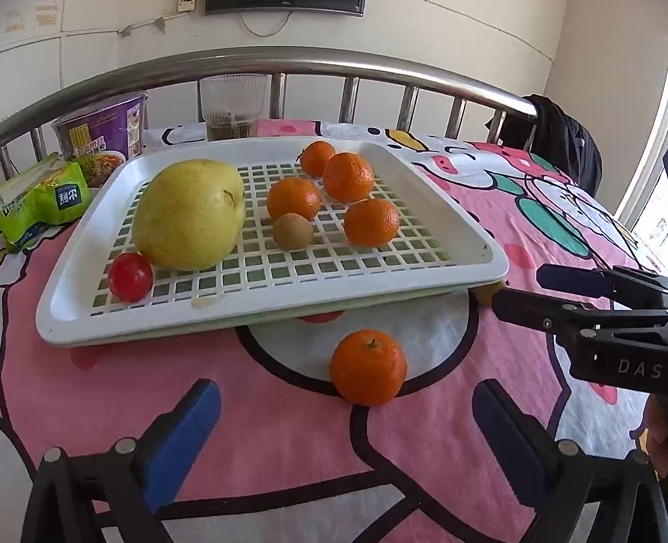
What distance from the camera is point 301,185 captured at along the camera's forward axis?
0.221 metres

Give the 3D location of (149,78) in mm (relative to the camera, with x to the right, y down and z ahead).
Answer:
(-341, -362, 400)

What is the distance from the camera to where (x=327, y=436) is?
0.128 meters

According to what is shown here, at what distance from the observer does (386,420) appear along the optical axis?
0.137m

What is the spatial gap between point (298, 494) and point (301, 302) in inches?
3.48

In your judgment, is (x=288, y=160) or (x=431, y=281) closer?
(x=431, y=281)

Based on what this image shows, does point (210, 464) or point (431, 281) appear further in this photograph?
point (431, 281)

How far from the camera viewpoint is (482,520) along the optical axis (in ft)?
0.313

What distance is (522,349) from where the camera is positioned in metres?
0.180

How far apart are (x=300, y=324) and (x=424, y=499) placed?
11.9 cm

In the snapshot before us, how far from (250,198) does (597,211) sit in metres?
0.676

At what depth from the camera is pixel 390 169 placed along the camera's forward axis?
0.323m

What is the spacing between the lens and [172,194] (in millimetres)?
140

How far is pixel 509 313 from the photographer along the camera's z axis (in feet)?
0.474

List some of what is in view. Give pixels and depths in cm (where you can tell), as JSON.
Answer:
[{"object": "red cherry tomato", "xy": [129, 276], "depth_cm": 14.6}, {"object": "small brown kiwi", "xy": [293, 231], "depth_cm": 19.9}, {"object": "large yellow-green pear", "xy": [189, 214], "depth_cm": 14.4}, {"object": "ribbed clear glass", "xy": [233, 106]}, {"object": "loose round orange mandarin", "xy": [368, 368], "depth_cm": 13.0}, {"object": "green snack packet", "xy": [38, 200]}]

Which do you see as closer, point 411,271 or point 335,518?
point 335,518

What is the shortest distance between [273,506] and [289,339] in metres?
0.092

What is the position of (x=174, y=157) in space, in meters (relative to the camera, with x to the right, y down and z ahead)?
(-0.177, -0.129, 0.288)
